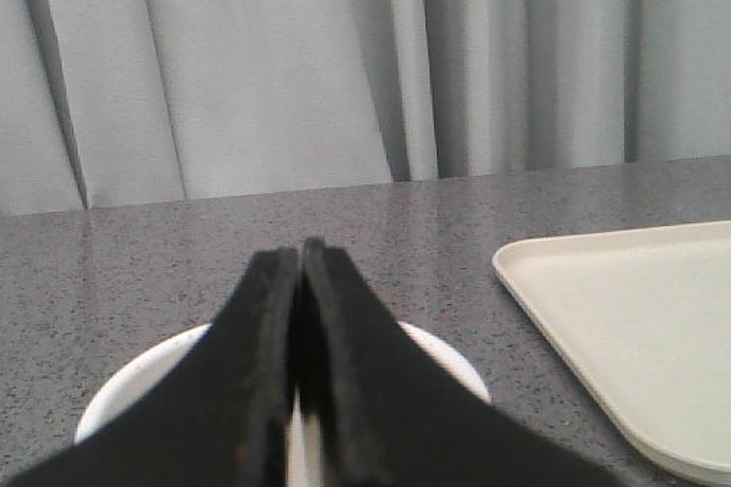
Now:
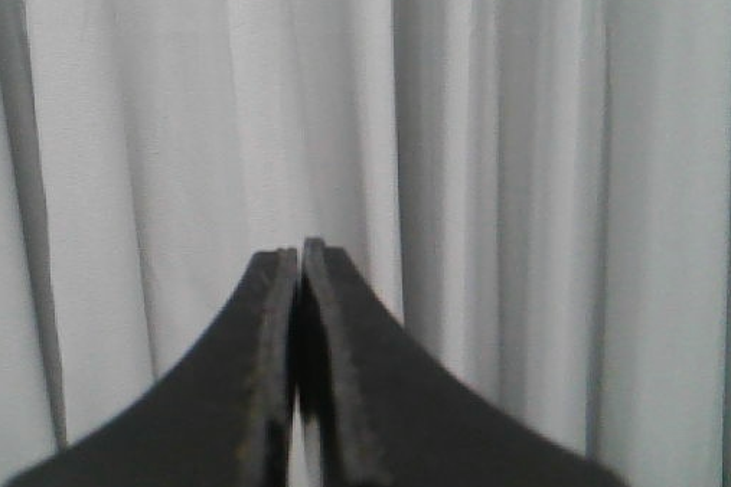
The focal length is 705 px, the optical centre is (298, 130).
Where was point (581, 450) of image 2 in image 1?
[621, 114]
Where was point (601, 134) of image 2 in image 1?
out of view
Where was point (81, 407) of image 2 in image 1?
[85, 90]
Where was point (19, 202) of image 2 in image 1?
out of view
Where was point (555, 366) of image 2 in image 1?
[590, 18]
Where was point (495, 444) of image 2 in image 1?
on the gripper
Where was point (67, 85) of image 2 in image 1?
out of view
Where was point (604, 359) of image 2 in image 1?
[642, 25]
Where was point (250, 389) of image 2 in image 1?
on the gripper
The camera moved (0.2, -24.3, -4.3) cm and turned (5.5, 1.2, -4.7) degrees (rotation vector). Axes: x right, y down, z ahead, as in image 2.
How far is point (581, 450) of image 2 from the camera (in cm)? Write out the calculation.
Match in image 1: (621, 114)
Lens distortion: small
Corrected for the turn = (621, 114) rotated by (-5.5, -1.2, 4.7) degrees = (602, 207)
Parallax in y = 207 - 450 = -243 px
Pixels from centre = 207 - 130 = 77 px
Depth = (focal length * move down - pixels from centre * move ahead) / parallax = (705 * (-24.3) - 77 * (-4.3)) / (-243) = (-17131.5 - (-331.1)) / (-243) = -16800.4 / (-243) = 69.1 cm
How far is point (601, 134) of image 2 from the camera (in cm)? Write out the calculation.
Match in image 1: out of view, so can't triangulate
Depth: about 69.3 cm
